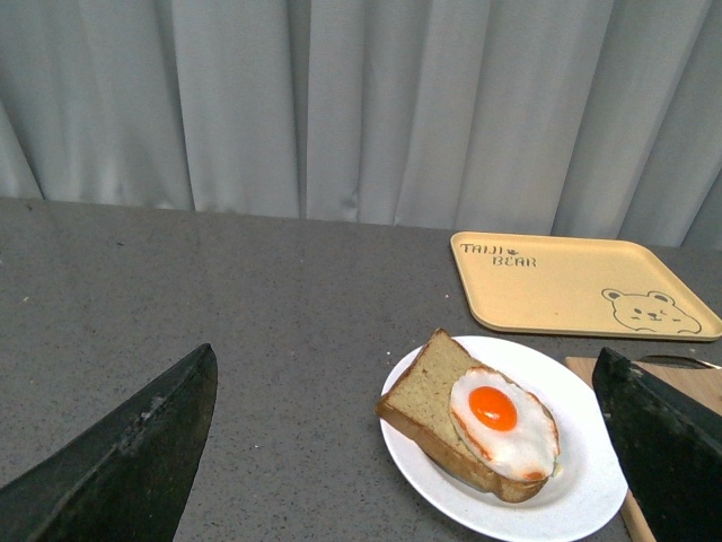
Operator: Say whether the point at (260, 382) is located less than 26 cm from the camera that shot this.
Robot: no
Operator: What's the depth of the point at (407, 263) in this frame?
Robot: 64.8 cm
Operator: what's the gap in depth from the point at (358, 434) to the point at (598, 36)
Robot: 18.0 cm
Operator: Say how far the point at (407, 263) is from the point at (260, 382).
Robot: 29.4 cm
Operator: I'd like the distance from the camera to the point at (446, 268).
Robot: 64.5 cm
